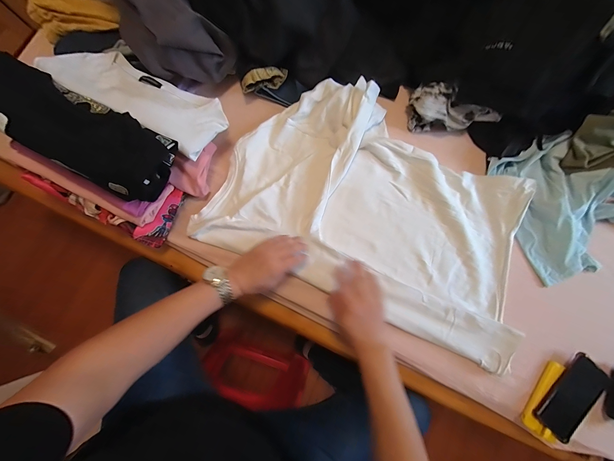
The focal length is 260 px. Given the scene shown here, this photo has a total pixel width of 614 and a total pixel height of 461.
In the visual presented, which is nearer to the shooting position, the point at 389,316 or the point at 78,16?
the point at 389,316

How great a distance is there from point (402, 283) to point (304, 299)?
0.217m

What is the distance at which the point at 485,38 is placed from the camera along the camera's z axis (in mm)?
523

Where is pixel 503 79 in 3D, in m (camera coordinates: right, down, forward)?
(0.400, -0.306, 0.529)

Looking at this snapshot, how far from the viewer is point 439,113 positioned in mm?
587

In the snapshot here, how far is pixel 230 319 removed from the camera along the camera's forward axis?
1.158 m

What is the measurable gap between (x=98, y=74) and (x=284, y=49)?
0.401 metres

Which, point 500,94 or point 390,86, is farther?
point 390,86

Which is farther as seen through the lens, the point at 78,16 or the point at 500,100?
the point at 78,16

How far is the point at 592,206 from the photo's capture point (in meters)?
0.564

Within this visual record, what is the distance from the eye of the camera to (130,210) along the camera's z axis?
0.517 meters

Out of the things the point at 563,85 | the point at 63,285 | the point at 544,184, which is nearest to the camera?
the point at 563,85

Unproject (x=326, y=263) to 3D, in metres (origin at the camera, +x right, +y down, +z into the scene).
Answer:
(0.044, 0.073, 0.575)

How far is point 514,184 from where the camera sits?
0.587m

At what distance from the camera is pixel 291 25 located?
1.806 ft

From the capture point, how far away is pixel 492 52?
0.523m

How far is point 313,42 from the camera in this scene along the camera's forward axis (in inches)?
23.12

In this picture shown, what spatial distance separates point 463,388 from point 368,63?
0.748 meters

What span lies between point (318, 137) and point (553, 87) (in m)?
0.474

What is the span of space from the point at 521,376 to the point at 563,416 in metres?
0.100

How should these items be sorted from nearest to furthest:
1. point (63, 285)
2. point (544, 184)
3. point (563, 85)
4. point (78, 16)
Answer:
1. point (563, 85)
2. point (544, 184)
3. point (78, 16)
4. point (63, 285)

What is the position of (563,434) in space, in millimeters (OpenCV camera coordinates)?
(488, 387, 495)

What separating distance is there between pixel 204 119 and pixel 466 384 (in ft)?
2.533
